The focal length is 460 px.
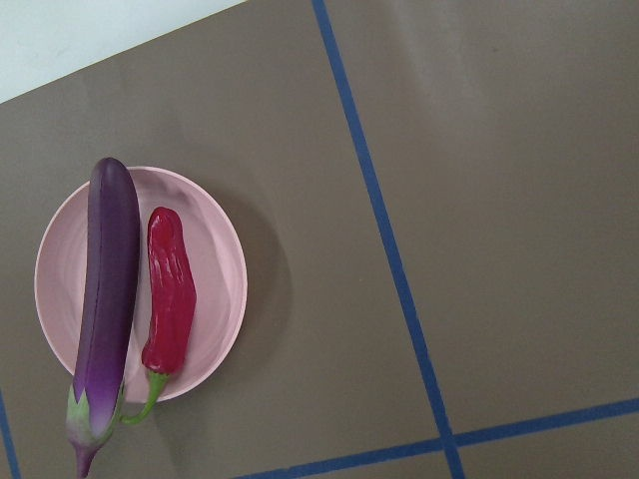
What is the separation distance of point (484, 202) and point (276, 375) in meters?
0.221

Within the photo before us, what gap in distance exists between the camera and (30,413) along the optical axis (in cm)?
44.2

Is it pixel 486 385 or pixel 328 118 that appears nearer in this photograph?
pixel 486 385

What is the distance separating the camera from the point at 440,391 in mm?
362

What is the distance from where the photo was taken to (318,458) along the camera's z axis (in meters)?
0.382

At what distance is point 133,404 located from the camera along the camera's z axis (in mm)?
416

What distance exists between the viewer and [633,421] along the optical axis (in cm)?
33.4

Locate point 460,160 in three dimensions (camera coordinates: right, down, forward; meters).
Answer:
(0.111, -0.064, 0.363)

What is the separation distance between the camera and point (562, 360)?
34.5 centimetres

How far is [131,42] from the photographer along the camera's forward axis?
0.529m

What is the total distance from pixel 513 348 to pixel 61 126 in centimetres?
44.8

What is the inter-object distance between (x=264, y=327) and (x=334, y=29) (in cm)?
25.8

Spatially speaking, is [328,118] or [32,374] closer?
[328,118]

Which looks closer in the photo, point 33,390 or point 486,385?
point 486,385

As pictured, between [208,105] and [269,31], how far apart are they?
0.083 m

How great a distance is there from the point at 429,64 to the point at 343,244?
16.0cm

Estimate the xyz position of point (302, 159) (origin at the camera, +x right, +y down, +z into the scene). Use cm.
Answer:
(-1.5, -6.9, 39.1)

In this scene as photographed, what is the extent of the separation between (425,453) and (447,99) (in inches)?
11.02

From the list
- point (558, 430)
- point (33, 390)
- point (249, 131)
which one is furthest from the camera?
point (33, 390)

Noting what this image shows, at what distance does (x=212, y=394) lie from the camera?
1.322ft

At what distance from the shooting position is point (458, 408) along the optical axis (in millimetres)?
359

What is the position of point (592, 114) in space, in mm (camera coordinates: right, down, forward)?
(203, -95, 344)

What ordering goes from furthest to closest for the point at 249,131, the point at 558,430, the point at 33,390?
1. the point at 33,390
2. the point at 249,131
3. the point at 558,430
